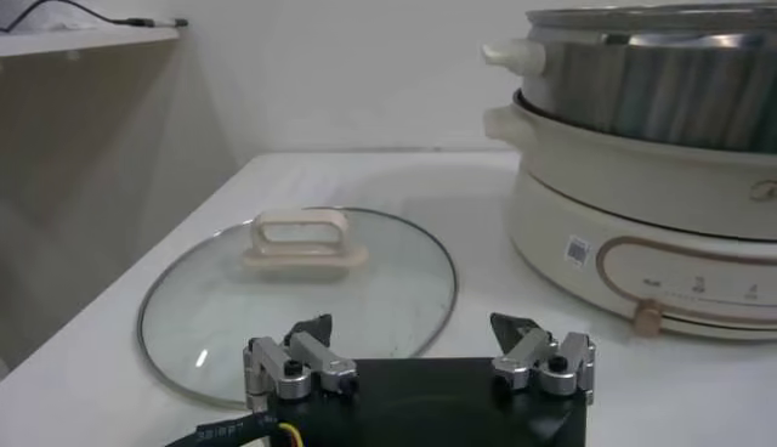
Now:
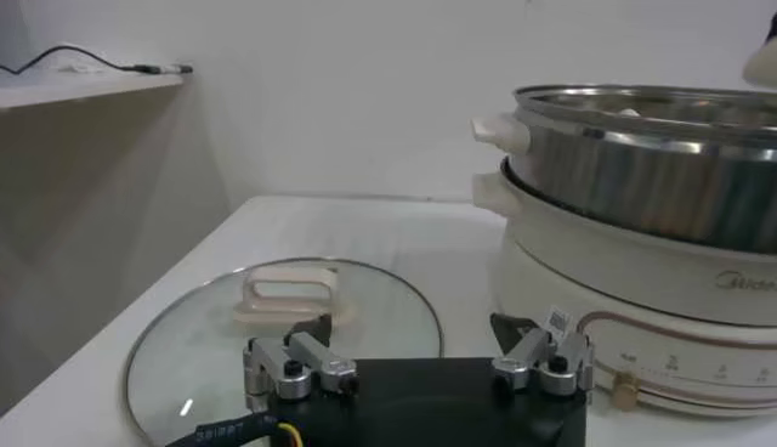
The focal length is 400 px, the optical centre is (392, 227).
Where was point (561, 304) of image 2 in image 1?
[580, 233]
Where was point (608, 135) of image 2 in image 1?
[634, 38]
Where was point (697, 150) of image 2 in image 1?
[735, 42]
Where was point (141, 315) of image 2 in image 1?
[152, 267]
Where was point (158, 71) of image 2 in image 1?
[152, 24]
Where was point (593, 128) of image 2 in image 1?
[616, 33]
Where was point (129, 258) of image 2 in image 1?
[140, 223]
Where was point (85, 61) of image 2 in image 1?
[77, 16]
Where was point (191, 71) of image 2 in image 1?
[186, 24]
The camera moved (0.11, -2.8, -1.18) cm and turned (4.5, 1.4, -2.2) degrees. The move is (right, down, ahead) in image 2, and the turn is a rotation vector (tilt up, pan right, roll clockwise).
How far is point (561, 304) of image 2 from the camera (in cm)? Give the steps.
In image 1: (580, 233)
Lens distortion: small
Without the rotation = (580, 233) rotated by (-4.5, -1.4, 2.2) degrees = (568, 271)
Disparity in y = 271 − 304 = -33 px
Pixels from centre = 271 − 227 = 44 px
Depth = (focal length × move down − pixels from centre × move ahead) ÷ disparity = (400 × (-2.8) − 44 × (-1.18)) ÷ (-33) = (-1120 − (-51.92)) ÷ (-33) = -1068.08 ÷ (-33) = 32.4 cm
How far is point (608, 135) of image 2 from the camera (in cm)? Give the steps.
In image 1: (634, 38)
Lens distortion: small
Without the rotation = (634, 38) rotated by (-4.5, -1.4, 2.2) degrees = (620, 86)
Disparity in y = 86 − 135 = -49 px
Pixels from centre = 86 − 227 = -141 px
Depth = (focal length × move down − pixels from centre × move ahead) ÷ disparity = (400 × (-2.8) − (-141) × (-1.18)) ÷ (-49) = (-1120 − 166.38) ÷ (-49) = -1286.38 ÷ (-49) = 26.3 cm
